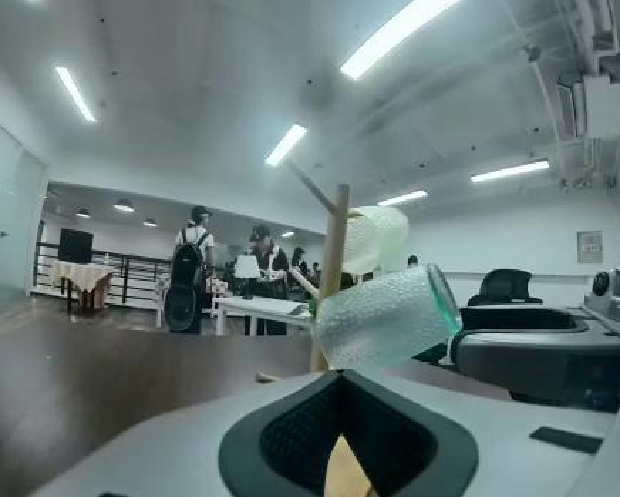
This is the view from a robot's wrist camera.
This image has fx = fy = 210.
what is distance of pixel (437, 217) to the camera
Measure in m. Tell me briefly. Approximately 4.71 m.
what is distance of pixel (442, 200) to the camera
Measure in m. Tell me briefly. Approximately 4.50 m.
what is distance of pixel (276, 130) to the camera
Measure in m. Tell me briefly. Approximately 3.78 m.
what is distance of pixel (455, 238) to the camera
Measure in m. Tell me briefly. Approximately 4.22 m.
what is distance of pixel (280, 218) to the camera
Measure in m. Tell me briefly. Approximately 4.88 m.
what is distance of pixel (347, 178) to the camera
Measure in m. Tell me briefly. Approximately 4.93 m.
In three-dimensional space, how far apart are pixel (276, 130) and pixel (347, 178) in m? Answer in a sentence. I get 1.97 m.
